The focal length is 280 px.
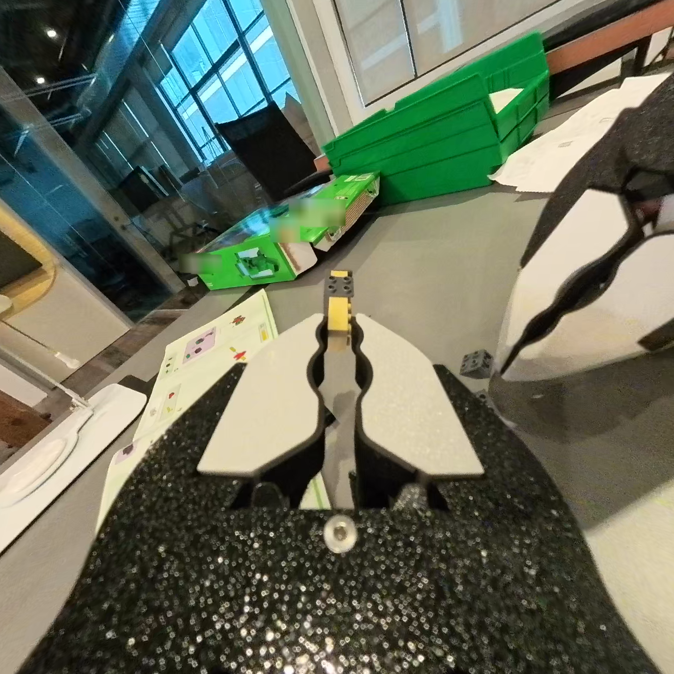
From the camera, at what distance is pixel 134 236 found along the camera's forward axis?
10.767 feet

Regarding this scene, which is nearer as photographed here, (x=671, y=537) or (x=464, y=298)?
(x=671, y=537)

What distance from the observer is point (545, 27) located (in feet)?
8.22

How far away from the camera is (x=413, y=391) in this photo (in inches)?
3.34

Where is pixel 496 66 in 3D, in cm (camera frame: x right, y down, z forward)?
(25.5, -43.2, 45.2)

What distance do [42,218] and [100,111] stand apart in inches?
108.96

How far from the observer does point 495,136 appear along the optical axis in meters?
0.35

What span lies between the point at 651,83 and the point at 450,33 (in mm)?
3872

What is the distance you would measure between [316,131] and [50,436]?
4.47 meters

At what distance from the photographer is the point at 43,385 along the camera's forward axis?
2744mm

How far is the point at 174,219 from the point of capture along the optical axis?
12.099 ft

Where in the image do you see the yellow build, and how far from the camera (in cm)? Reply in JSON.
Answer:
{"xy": [339, 313], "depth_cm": 14.0}

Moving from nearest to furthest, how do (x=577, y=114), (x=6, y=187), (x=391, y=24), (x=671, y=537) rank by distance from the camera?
(x=671, y=537)
(x=577, y=114)
(x=6, y=187)
(x=391, y=24)

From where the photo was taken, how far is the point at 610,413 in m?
0.14

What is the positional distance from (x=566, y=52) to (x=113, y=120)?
20.333 feet

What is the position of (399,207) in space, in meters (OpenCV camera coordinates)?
(0.108, -0.225, 0.491)

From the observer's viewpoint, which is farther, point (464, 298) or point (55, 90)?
point (55, 90)

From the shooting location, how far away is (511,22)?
8.711 feet
